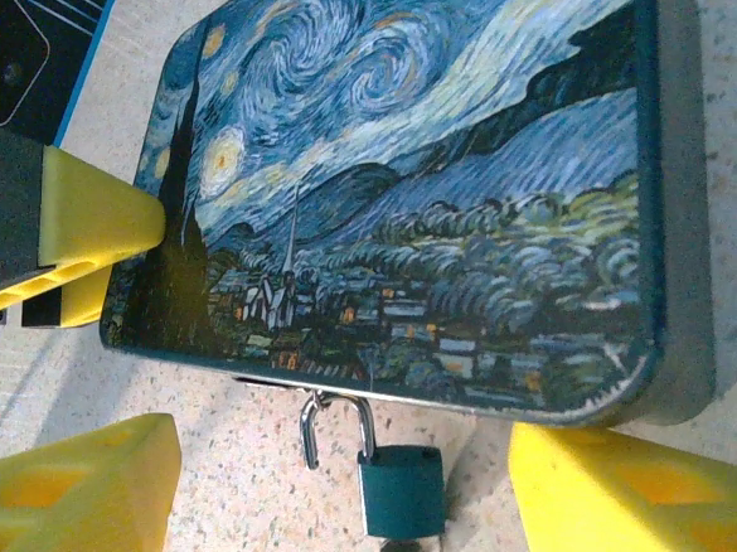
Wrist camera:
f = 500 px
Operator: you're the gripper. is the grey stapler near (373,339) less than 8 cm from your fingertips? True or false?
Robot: grey stapler not found
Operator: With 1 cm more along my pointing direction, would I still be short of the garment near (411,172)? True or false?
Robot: can't see any garment
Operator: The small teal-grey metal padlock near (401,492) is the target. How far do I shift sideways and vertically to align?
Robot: right 1.7 cm; down 4.8 cm
